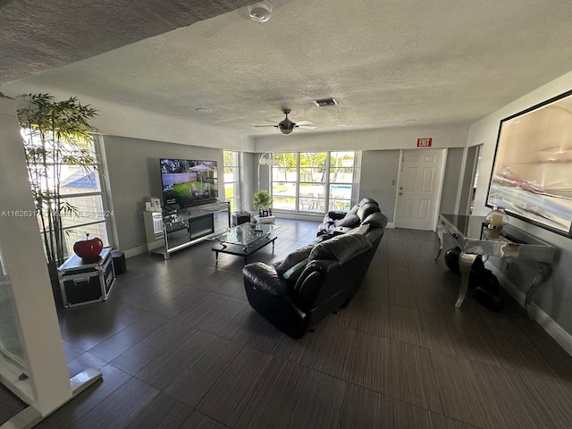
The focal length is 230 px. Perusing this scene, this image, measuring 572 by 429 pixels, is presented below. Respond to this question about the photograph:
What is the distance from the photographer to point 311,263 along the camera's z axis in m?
1.89

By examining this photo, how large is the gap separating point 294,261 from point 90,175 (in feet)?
11.6

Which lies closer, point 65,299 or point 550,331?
point 550,331

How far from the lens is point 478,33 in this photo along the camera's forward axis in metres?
1.61

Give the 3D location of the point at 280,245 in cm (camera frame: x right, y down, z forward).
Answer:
(-12, 63, 469)

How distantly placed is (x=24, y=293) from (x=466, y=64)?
3.77 m

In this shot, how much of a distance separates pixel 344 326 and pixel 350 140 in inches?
195

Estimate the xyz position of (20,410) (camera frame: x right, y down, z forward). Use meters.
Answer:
(-1.74, 1.28, 1.50)

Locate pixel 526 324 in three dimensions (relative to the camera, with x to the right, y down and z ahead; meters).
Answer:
(2.43, 1.11, 2.31)

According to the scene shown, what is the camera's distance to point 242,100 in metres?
3.28

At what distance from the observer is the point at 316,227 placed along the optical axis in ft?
20.3

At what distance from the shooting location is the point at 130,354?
76.0 inches

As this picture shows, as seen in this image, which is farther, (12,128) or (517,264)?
(517,264)

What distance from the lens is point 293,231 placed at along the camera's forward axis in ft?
18.8

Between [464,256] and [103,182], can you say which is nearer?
[464,256]

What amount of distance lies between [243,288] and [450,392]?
223 cm

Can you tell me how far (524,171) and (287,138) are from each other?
5162mm

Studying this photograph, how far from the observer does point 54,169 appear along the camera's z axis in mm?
2727

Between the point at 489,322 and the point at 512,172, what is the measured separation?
1.92m

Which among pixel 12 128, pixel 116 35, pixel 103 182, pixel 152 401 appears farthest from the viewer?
pixel 103 182

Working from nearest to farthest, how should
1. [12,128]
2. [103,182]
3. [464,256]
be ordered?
[12,128], [464,256], [103,182]

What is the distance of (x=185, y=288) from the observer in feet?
9.79

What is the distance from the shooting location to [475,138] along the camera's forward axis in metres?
4.49
